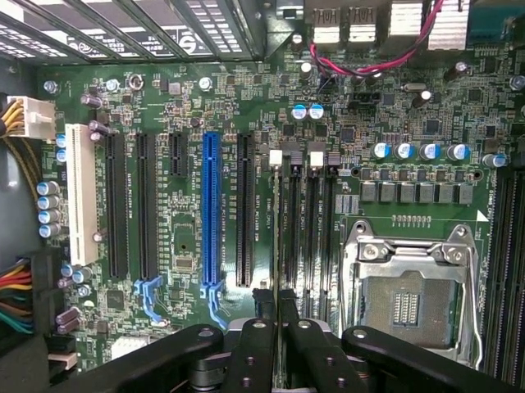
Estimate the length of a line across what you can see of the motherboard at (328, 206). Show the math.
Real size ≈ 26.7 cm
Endpoints: (58, 210), (493, 204)
Size in pixels = √((493 - 58)² + (210 - 204)²) = 435 px
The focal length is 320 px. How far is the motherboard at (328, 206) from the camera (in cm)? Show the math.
Depth = focal length × real size / size in pixels = 320 × 26.7 / 435 = 19.6 cm
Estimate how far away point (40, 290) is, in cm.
19.7
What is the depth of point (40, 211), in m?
0.21
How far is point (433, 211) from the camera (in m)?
0.18
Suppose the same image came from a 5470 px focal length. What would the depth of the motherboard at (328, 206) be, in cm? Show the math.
Depth = focal length × real size / size in pixels = 5470 × 26.7 / 435 = 335.7 cm
